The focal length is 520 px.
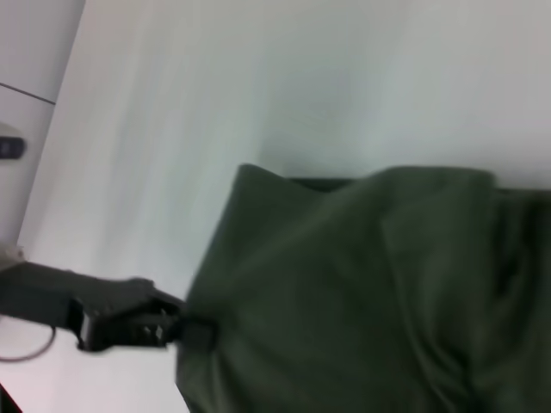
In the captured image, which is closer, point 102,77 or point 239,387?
point 239,387

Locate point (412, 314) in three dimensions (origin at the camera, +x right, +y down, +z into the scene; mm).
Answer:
(74, 59, 293)

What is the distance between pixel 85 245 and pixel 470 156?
478mm

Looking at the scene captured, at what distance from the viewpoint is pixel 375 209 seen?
329mm

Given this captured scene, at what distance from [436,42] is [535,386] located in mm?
220

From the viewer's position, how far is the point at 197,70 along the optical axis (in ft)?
1.793

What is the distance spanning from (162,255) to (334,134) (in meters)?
0.224

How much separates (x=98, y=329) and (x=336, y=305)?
14.6 cm

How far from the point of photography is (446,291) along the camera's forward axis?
0.281m

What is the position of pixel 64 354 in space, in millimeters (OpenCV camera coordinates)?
(-250, 170, 608)

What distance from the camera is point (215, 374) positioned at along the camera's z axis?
13.92 inches

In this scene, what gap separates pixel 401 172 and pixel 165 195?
0.930ft

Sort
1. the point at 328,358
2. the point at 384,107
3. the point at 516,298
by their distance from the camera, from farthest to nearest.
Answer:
1. the point at 384,107
2. the point at 328,358
3. the point at 516,298

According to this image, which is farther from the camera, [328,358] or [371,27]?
[371,27]

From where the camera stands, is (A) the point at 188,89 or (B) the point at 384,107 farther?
(A) the point at 188,89

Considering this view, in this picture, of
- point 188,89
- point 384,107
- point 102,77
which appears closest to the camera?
point 384,107

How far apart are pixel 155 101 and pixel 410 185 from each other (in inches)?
14.39

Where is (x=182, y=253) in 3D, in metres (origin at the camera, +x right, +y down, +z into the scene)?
(-0.092, 0.043, 0.494)

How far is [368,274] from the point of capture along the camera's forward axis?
318mm

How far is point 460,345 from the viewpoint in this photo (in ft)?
0.901

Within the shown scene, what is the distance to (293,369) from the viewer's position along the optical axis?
327 millimetres

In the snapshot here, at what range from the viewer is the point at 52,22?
801 millimetres

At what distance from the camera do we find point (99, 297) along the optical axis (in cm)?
34.0
